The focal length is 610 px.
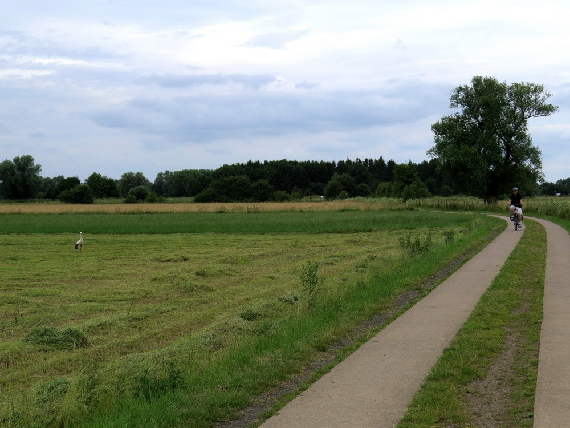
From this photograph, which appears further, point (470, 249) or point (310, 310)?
point (470, 249)

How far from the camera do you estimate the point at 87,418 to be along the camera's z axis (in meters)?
5.32

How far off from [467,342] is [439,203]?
216 ft

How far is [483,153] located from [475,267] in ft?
178

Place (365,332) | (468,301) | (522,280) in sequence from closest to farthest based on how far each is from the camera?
(365,332)
(468,301)
(522,280)

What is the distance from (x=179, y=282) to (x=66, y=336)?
613 centimetres

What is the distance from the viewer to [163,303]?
12688 mm

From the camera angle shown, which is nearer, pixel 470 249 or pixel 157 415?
pixel 157 415

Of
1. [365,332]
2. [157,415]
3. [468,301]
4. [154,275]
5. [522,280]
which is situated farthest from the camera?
[154,275]

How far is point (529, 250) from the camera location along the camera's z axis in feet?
59.6

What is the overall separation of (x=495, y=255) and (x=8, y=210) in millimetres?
61289

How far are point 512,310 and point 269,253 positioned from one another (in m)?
14.8

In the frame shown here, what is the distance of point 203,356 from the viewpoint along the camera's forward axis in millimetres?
7797

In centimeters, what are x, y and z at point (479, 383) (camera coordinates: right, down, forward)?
(188, 163, 585)

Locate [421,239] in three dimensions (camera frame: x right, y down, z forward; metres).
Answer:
(6.32, 1.17, 28.12)

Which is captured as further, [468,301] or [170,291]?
[170,291]

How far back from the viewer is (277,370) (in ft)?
21.1

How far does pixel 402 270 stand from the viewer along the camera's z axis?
580 inches

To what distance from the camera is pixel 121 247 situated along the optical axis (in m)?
27.3

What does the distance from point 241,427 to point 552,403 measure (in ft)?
8.45

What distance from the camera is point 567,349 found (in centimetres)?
688

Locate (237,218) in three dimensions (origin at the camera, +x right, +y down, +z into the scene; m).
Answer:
(-3.84, 0.34, 49.00)

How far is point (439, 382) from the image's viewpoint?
577 cm
